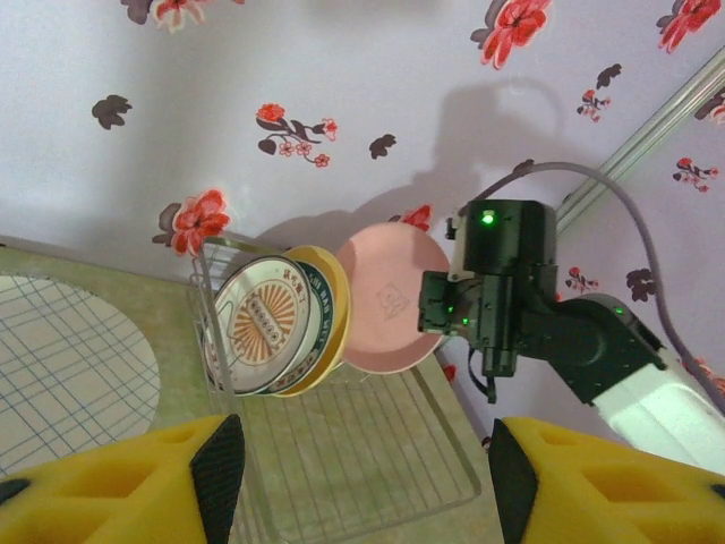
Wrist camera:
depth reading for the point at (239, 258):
669 mm.
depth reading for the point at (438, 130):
639 mm.
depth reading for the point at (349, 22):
496 mm.
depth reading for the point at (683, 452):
283 mm.
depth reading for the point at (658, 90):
721 mm.
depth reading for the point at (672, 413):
284 mm.
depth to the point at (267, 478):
524 mm.
